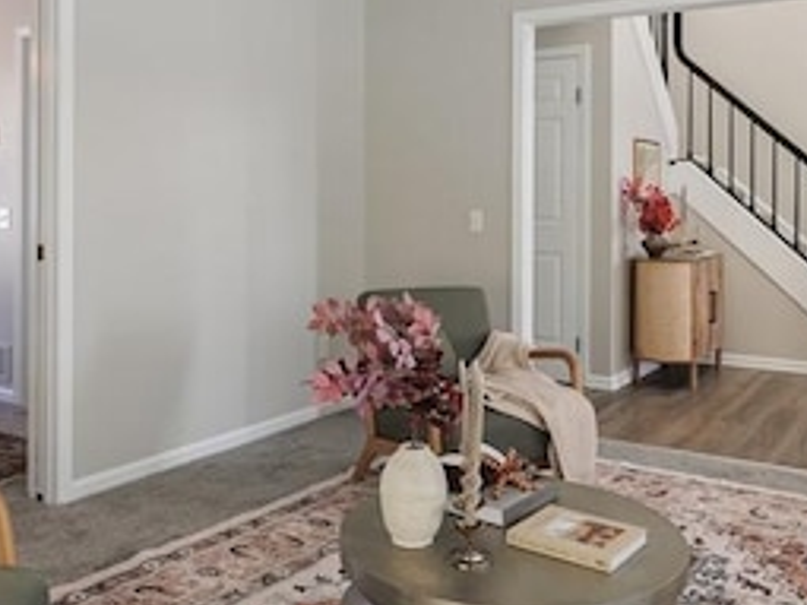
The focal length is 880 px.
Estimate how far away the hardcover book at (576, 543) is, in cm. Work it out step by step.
Opposite edges: (516, 523), (635, 554)
Actual span ~ 26.4 cm
Apparent span = sqrt((635 - 516)**2 + (554 - 523)**2) = 123 px
Depth = focal length * actual span / apparent span = 880 * 26.4 / 123 = 188.9 cm
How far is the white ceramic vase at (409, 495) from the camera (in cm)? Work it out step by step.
Opposite edges: (413, 441), (413, 549)
Actual span ~ 22.8 cm
Apparent span = 549 - 441 = 108 px
Depth = focal length * actual span / apparent span = 880 * 22.8 / 108 = 185.8 cm
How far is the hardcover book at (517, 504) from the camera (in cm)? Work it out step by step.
Opposite edges: (478, 522), (555, 485)
Actual span ~ 20.0 cm
Apparent span = sqrt((555 - 478)**2 + (522 - 485)**2) = 85 px
Depth = focal length * actual span / apparent span = 880 * 20.0 / 85 = 207.1 cm
